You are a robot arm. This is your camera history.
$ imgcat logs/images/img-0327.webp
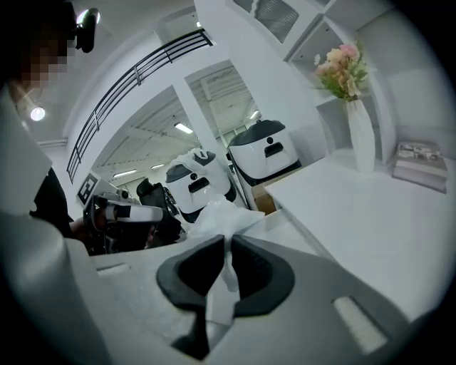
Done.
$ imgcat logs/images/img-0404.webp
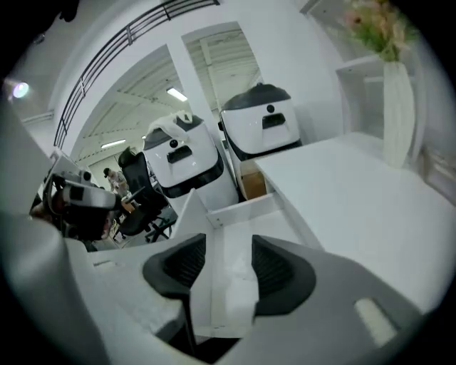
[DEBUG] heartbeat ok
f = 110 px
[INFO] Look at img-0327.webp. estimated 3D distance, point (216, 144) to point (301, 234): 4.8 feet
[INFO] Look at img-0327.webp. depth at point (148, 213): 0.5 feet
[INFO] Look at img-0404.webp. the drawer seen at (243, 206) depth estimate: 1.2 feet
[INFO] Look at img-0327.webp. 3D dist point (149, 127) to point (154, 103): 3.6 feet
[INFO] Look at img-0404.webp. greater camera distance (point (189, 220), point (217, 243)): point (217, 243)
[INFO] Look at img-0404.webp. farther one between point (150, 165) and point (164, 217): point (164, 217)
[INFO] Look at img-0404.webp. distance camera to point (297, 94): 2.2 feet
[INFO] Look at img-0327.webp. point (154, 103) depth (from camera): 4.9 feet
